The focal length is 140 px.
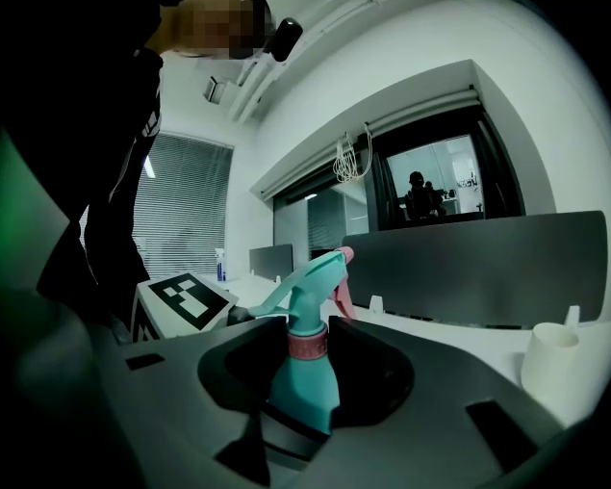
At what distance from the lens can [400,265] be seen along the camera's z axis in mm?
348

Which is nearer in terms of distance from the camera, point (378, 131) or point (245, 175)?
point (378, 131)

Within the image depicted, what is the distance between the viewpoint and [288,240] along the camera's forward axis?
1718 millimetres

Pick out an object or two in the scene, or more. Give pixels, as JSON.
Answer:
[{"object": "bottle", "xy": [308, 384]}, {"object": "cup", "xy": [551, 359]}]

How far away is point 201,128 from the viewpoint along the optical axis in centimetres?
130.2

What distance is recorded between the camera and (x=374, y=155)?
0.80 meters

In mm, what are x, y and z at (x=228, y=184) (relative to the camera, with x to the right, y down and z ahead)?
(-909, -711, 1540)

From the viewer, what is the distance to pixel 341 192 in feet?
3.73

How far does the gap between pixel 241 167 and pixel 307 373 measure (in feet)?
6.69

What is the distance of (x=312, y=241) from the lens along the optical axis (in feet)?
4.62

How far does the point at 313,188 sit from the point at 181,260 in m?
1.54

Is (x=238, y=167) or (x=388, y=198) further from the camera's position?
(x=238, y=167)

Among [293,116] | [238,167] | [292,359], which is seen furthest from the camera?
[238,167]

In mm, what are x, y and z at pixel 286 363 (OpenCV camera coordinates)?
(-14, 83, 84)

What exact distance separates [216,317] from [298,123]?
1365 mm

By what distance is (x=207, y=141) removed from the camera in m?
1.36

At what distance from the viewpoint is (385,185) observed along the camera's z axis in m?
0.83

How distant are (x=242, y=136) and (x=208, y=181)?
2.666 ft
